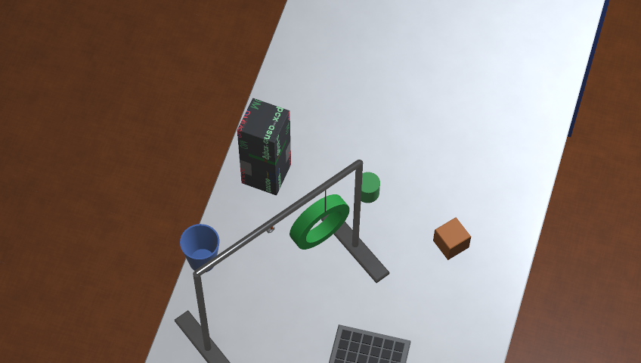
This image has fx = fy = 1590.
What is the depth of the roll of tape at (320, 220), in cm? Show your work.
Actual size ≈ 10.7 cm
Opposite edges: (295, 242), (344, 201)
Size in pixels = √((344 − 295)² + (242 − 201)²) = 64 px
Distance from the camera = focal length × actual size ÷ size in pixels = 1590 × 10.7 ÷ 64 = 265.8 cm
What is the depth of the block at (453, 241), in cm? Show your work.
Actual size ≈ 5.8 cm
Opposite edges: (443, 225), (460, 252)
Size in pixels = √((460 − 443)² + (252 − 225)²) = 32 px
Distance from the camera = focal length × actual size ÷ size in pixels = 1590 × 5.8 ÷ 32 = 288.2 cm
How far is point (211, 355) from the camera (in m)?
2.764
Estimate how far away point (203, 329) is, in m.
2.685
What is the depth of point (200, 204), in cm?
382.0
